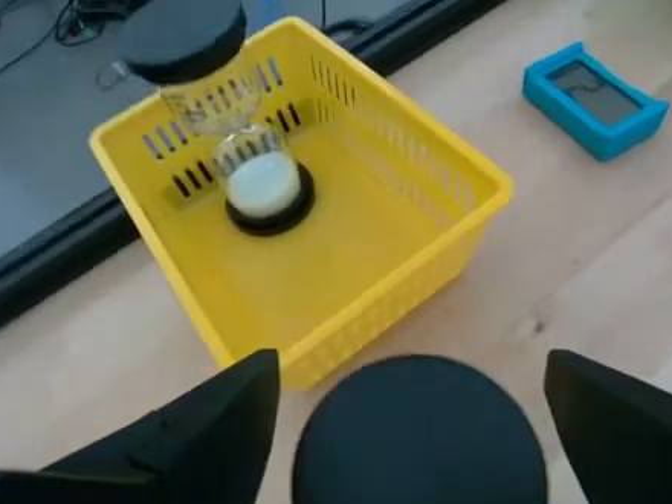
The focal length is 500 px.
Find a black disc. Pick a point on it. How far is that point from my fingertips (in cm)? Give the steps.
Where the fingertips would meet: at (412, 366), depth ≈ 11.0 cm
Black disc: at (414, 420), depth ≈ 8.5 cm
Ahead = object depth - fingertip depth = 8.5 - 11.0 = -2.5 cm
Right of the fingertips ≈ -0.2 cm
Down from the fingertips ≈ 0.5 cm
Straight-line distance = √(ahead² + right² + down²) = √((-2.5)² + (-0.2)² + 0.5²) = 2.6 cm
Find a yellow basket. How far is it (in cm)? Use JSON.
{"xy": [303, 290], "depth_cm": 21.5}
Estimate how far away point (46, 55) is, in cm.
179.1
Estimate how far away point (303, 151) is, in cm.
25.6
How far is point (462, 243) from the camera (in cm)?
16.4
